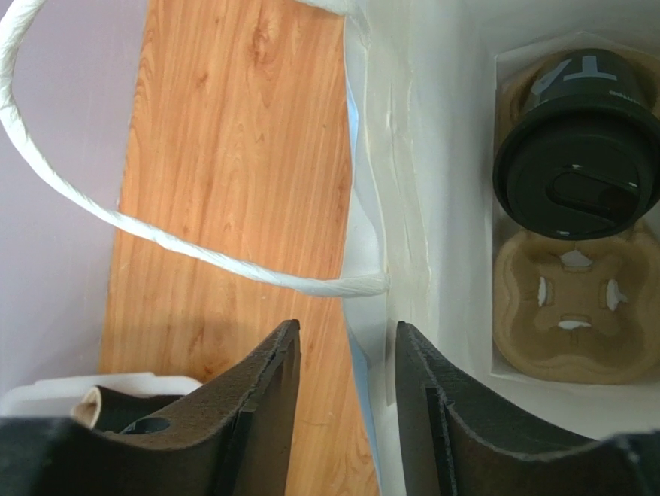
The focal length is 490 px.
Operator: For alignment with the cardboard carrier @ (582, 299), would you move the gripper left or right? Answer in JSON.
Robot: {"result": "right"}
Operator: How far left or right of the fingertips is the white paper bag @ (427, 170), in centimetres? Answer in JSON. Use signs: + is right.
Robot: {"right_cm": 3.1}
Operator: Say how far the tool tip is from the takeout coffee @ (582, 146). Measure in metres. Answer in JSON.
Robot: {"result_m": 0.170}
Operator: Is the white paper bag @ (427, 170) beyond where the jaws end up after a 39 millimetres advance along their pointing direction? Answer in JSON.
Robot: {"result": true}
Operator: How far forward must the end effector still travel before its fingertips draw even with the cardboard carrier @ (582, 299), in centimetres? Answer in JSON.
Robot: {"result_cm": 13.4}
